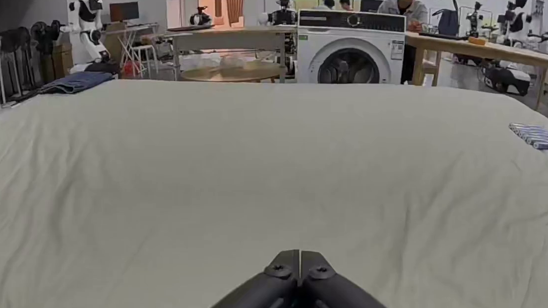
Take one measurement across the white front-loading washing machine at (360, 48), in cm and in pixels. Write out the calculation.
True span ≈ 58.0 cm
Endpoints: (296, 45), (403, 51)
Apparent span = sqrt((403 - 296)^2 + (51 - 45)^2) = 107 px
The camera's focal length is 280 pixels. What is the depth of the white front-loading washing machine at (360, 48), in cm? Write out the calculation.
Distance = focal length * true span / apparent span = 280 * 58.0 / 107 = 151.8 cm
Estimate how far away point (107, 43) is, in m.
3.880
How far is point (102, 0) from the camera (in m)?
4.163
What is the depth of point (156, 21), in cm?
536.9
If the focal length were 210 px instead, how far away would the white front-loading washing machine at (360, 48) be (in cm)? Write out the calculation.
Distance = focal length * true span / apparent span = 210 * 58.0 / 107 = 113.8 cm
